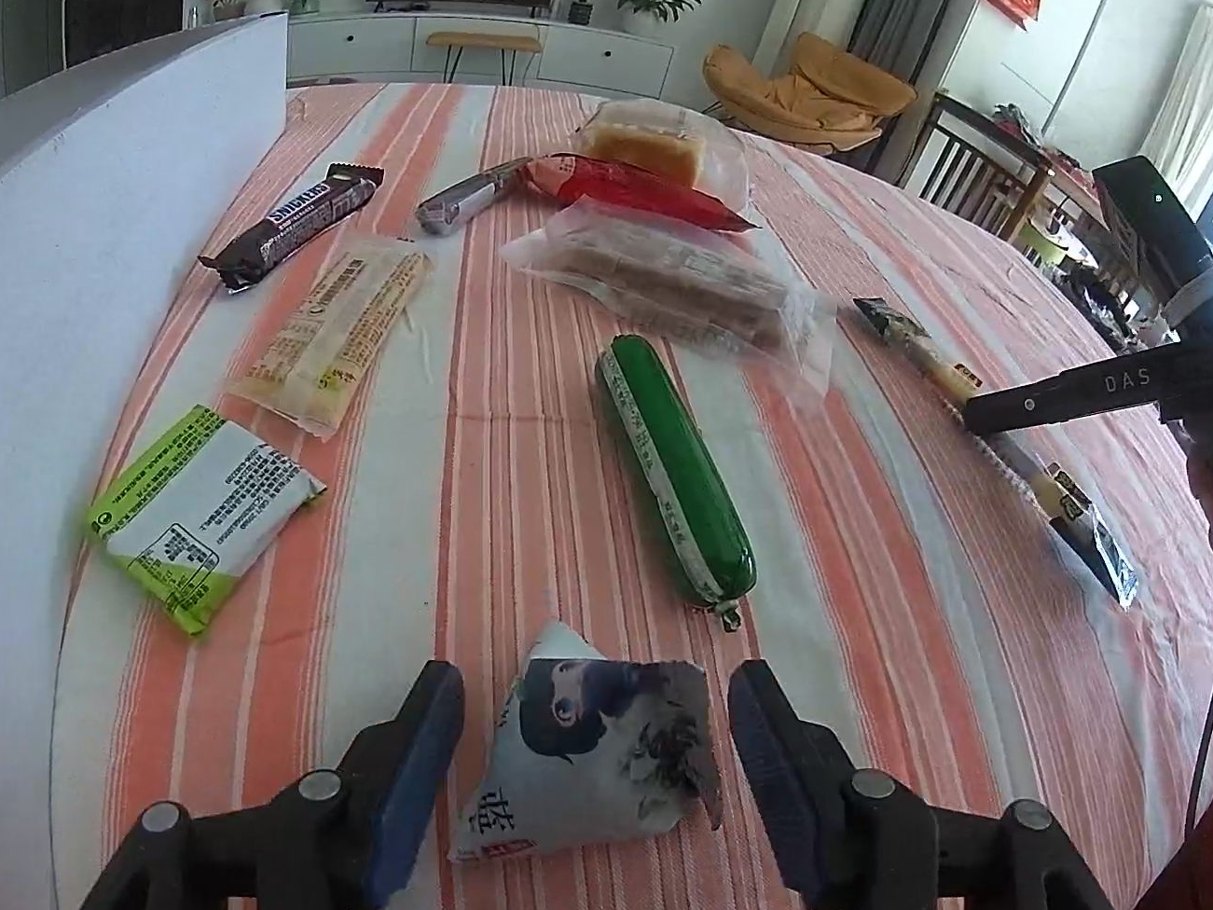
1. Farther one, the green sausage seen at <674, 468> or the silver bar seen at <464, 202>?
Given the green sausage seen at <674, 468> and the silver bar seen at <464, 202>, the farther one from the lens is the silver bar.
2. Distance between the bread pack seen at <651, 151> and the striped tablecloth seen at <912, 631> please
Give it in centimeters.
The actual distance between the bread pack seen at <651, 151> and the striped tablecloth seen at <912, 631> is close to 27.8 centimeters.
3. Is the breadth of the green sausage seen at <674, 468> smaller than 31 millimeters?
Yes.
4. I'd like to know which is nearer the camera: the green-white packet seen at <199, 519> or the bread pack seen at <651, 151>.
For the green-white packet seen at <199, 519> versus the bread pack seen at <651, 151>, closer to the camera is the green-white packet.
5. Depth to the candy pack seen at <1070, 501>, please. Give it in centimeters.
Looking through the camera, the candy pack seen at <1070, 501> is about 19.3 centimeters away.
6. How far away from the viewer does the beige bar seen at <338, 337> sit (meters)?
From where the picture was taken, the beige bar seen at <338, 337> is about 0.163 meters away.
